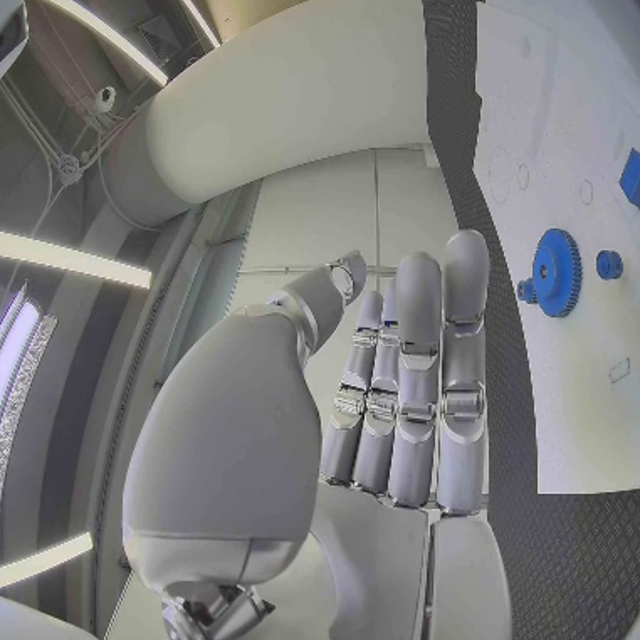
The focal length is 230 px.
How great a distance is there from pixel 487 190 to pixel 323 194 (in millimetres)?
1295

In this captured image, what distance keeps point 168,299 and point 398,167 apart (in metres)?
1.76

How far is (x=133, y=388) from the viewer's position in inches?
43.98

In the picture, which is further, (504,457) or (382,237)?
(382,237)

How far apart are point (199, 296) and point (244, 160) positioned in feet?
2.84

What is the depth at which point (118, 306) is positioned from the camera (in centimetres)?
128.5

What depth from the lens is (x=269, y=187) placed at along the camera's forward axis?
1660mm

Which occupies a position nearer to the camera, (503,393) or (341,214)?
(503,393)

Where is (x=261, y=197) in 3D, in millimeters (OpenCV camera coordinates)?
(-433, -751, 1621)

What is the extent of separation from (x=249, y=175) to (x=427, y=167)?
1.17 meters

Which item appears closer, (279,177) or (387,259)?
(387,259)

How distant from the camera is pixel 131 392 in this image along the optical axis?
1.11m

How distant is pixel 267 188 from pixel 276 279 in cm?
76.2

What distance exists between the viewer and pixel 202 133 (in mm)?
1100

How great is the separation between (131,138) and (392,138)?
159.6 cm

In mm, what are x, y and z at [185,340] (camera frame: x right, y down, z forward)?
(-963, 97, 1465)

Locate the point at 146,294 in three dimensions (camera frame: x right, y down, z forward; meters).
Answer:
(-1.158, -0.167, 1.275)

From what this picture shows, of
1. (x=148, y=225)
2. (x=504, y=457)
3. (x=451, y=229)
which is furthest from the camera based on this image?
(x=148, y=225)

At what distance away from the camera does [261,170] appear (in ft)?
4.35

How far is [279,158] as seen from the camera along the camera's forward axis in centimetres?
127.2

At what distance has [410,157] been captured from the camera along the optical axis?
1.43 m

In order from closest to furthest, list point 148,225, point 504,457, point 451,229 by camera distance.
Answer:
1. point 504,457
2. point 451,229
3. point 148,225

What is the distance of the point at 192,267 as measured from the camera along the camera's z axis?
1668 millimetres
